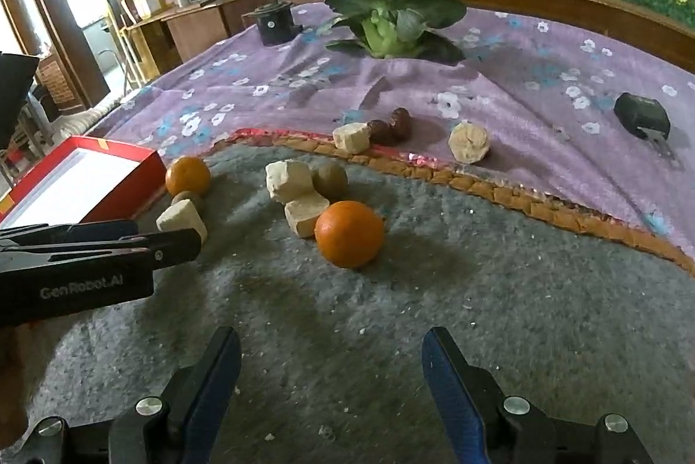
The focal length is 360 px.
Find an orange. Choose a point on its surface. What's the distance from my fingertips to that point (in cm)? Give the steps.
Where the fingertips would meet: at (329, 343), depth ≈ 12.9 cm
Orange: at (350, 234), depth ≈ 17.1 cm
Ahead = object depth - fingertip depth = 17.1 - 12.9 = 4.2 cm
Right of the fingertips ≈ 1.0 cm
Down from the fingertips ≈ -4.1 cm
Straight-line distance = √(ahead² + right² + down²) = √(4.2² + 1.0² + (-4.1)²) = 6.0 cm
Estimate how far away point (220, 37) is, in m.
1.371
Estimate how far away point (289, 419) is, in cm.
14.3
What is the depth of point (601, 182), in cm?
18.9
